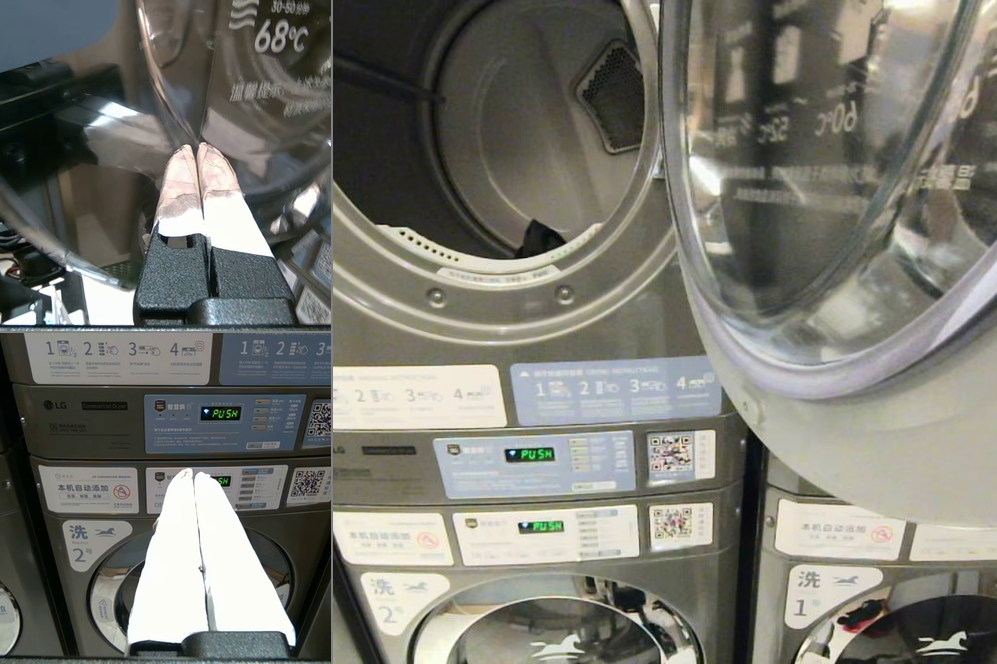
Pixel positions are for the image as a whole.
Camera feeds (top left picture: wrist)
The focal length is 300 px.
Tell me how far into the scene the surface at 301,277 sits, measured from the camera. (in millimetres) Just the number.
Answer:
641
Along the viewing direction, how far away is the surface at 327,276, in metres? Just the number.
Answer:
0.579
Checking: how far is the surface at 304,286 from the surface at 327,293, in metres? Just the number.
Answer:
0.056
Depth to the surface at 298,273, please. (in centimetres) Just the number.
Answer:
64.9
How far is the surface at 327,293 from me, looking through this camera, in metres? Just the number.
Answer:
0.588
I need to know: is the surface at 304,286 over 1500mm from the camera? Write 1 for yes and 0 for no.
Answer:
0
